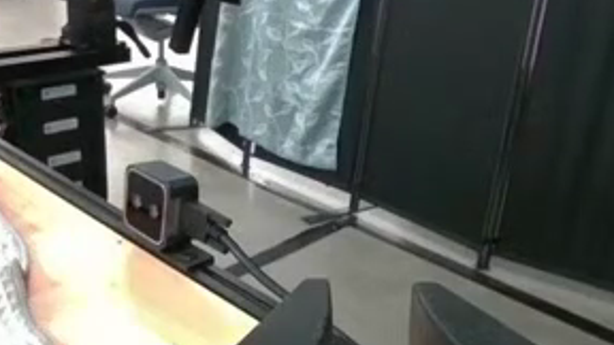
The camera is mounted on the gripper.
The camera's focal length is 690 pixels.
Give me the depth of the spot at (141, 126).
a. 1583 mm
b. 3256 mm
b.
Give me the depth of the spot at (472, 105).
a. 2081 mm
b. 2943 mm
a.
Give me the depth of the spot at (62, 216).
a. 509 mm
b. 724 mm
a.
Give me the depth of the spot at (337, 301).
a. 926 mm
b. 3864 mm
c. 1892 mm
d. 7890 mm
c.
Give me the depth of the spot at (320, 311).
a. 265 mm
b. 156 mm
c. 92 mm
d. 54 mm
c.
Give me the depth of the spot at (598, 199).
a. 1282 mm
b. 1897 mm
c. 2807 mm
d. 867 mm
b.
